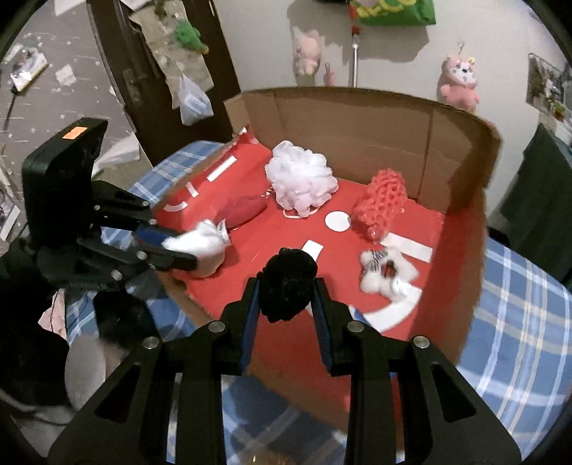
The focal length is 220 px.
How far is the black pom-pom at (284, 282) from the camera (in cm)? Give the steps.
Physical size ~ 3.1 cm
Endpoints: (267, 263), (305, 306)
Apparent size = sqrt((305 - 267)**2 + (306 - 263)**2) = 57 px
Depth = focal length * physical size / apparent size = 220 * 3.1 / 57 = 12.0 cm
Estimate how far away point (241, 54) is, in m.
1.148
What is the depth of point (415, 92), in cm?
73.6
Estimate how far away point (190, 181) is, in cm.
30.2
